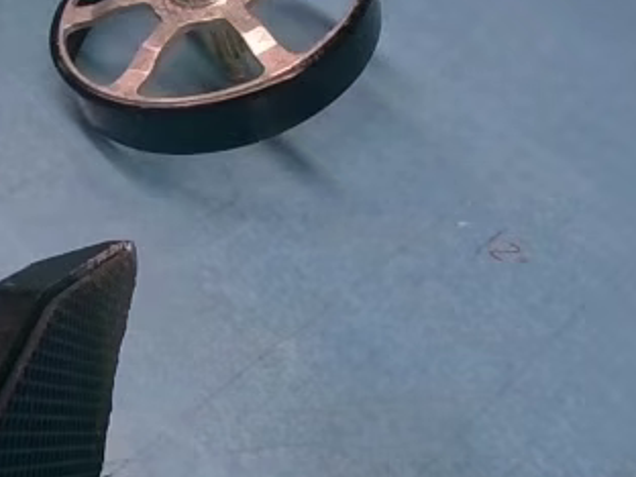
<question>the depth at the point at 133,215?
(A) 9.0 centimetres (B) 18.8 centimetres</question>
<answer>B</answer>
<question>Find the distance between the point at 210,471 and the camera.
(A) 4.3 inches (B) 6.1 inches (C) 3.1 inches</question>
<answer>B</answer>
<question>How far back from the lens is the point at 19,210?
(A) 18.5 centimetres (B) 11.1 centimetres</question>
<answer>A</answer>
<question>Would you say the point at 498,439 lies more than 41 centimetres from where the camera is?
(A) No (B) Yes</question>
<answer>A</answer>
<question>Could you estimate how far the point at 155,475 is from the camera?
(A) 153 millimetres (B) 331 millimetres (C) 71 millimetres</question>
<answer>A</answer>
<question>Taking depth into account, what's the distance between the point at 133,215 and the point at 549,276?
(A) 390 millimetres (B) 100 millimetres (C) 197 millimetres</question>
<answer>B</answer>
